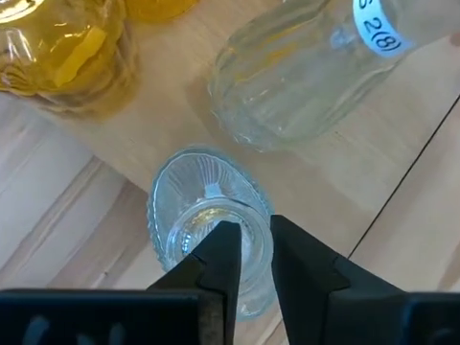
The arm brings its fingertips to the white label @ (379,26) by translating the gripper 2.6 cm right, 6.4 cm up and 1.4 cm back.
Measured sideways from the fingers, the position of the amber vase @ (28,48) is 7.0 cm left.
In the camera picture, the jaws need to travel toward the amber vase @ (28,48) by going up.
